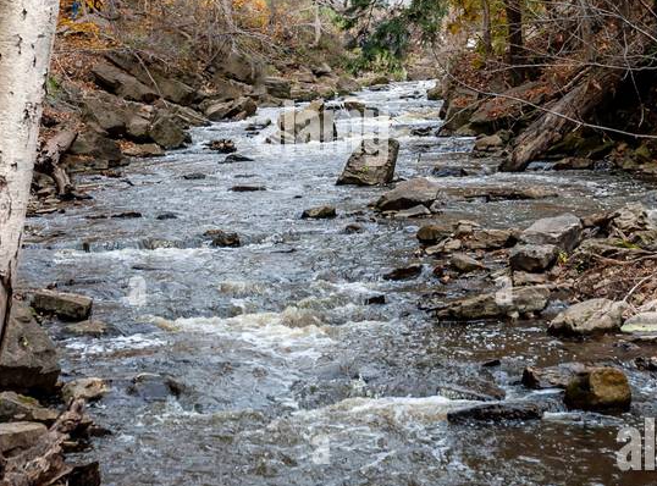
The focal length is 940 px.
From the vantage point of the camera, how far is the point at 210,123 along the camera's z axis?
25.2m

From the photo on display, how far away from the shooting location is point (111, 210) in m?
14.9

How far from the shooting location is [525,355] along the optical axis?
8.40 meters

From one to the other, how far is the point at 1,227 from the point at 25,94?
25.0 inches

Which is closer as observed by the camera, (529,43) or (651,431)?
(651,431)

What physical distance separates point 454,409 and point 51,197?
33.5 ft

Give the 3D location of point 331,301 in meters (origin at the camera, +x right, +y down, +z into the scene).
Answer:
(0.03, 0.61, 10.14)

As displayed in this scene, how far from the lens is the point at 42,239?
12.8 metres

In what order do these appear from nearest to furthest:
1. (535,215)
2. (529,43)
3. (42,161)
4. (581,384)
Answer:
(581,384) < (535,215) < (42,161) < (529,43)

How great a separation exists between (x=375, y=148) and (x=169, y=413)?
11.0 metres

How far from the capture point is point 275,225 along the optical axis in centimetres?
1389

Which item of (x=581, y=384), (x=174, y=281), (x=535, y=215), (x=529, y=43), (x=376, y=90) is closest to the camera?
(x=581, y=384)

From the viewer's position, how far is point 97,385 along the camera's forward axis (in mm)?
7536

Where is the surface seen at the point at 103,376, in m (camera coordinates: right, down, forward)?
(-1.88, 1.11, 7.91)

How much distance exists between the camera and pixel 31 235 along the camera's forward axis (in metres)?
13.0

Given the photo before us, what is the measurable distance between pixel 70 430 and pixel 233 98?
868 inches

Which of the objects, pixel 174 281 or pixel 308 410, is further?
pixel 174 281

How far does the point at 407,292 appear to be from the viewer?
10.5 meters

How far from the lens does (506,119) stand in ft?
71.7

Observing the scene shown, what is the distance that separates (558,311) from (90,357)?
15.0 feet

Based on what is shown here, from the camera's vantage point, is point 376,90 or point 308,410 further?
point 376,90

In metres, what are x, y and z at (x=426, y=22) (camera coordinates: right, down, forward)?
(1.81, -4.07, 17.19)

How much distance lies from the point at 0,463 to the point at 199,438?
2237 millimetres
